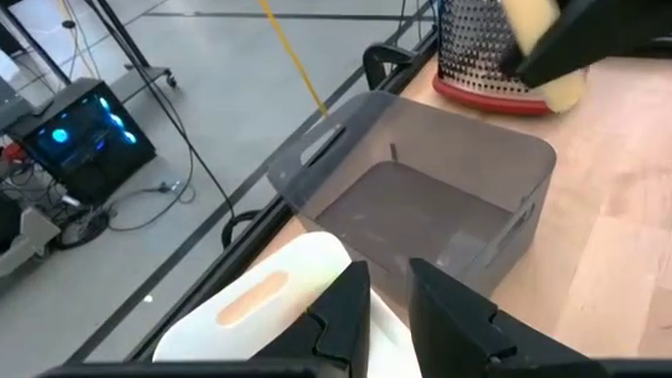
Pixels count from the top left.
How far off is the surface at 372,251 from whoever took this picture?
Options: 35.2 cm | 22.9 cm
35.2 cm
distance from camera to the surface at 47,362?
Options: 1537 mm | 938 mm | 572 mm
1537 mm
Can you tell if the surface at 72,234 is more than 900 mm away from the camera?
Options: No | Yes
Yes
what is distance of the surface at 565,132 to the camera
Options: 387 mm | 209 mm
387 mm
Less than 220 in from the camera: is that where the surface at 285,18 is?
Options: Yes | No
Yes
